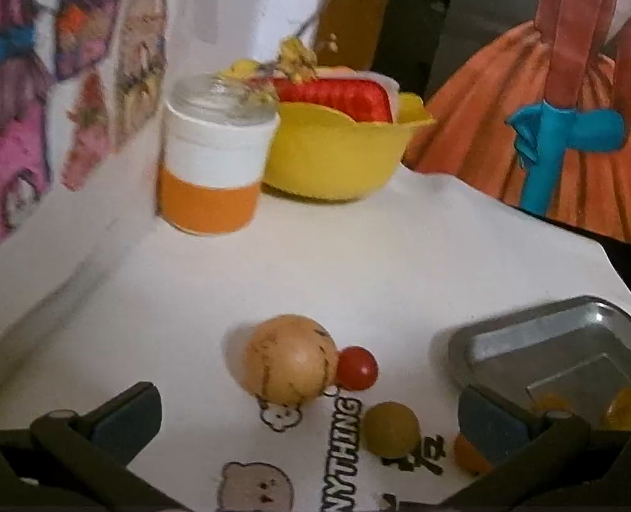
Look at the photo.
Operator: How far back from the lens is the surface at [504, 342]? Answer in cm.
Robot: About 30.1 cm from the camera.
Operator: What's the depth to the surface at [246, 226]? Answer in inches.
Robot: The camera is 14.8 in from the surface at [246, 226].
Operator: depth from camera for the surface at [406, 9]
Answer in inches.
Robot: 26.8 in.
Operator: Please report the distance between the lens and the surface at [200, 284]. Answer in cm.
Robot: Its depth is about 29.7 cm.
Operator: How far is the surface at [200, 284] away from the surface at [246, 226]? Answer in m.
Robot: 0.092 m or so.
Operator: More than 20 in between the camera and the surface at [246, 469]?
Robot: no
